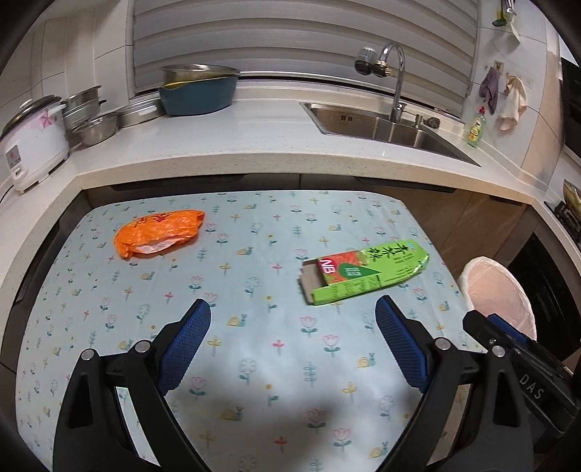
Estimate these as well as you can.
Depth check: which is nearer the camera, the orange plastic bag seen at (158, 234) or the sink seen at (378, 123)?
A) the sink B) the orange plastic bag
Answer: B) the orange plastic bag
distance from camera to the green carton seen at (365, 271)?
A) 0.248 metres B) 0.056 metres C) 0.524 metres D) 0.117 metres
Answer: A) 0.248 metres
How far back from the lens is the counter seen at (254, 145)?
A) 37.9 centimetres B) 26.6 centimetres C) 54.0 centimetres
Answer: A) 37.9 centimetres
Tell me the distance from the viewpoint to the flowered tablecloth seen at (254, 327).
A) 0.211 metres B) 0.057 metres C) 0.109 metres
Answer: A) 0.211 metres
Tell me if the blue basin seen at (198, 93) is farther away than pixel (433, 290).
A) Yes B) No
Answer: A) Yes
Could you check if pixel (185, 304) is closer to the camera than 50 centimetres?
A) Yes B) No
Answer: A) Yes
